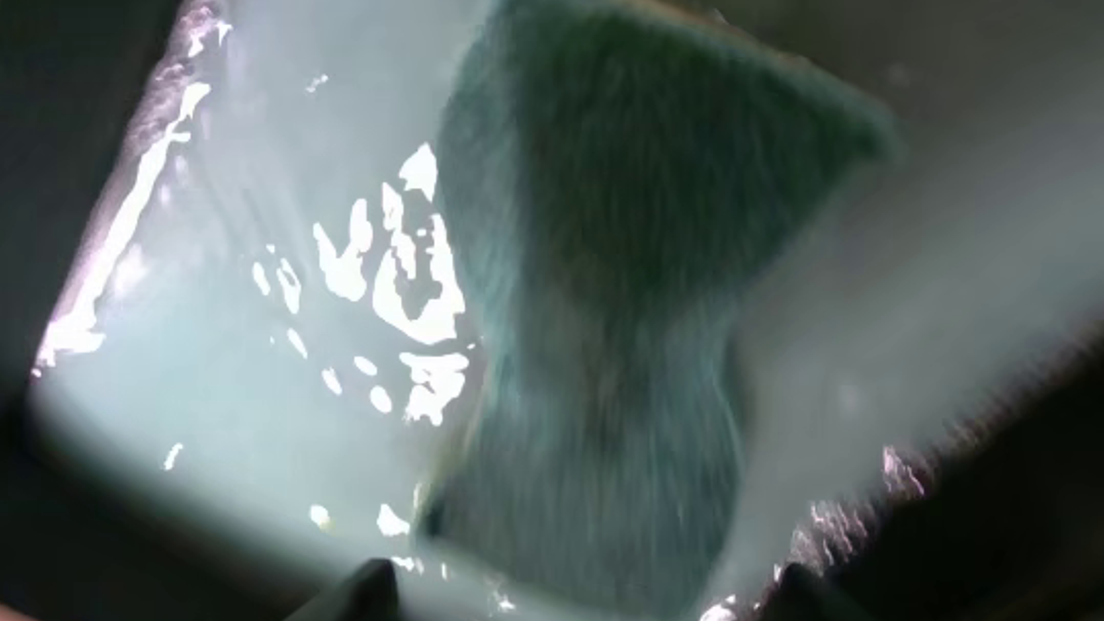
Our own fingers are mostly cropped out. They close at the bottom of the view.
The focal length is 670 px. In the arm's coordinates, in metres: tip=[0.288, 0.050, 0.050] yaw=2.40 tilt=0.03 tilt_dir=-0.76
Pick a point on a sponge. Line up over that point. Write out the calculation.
Sponge: pixel (623, 300)
Where the gripper would land: (588, 443)
Offset right in the picture ≈ 0.006 m
Offset up in the picture ≈ 0.029 m
Picture right, in the arm's axes = (cos(yaw), sin(yaw)) = (cos(2.40), sin(2.40)) = (-0.737, 0.675)
Picture up, in the arm's axes = (-sin(yaw), cos(yaw)) = (-0.675, -0.737)
Move = offset right * picture right + offset up * picture up = 0.006 * (-0.737, 0.675) + 0.029 * (-0.675, -0.737) = (-0.024, -0.017) m
Goal = tip + move = (0.288, 0.050) + (-0.024, -0.017) = (0.264, 0.033) m
Length of the move = sqrt((-0.024)^2 + (-0.017)^2) = 0.029 m
Lined up before the move (within 0.02 m)? 0.029 >= 0.02, so no
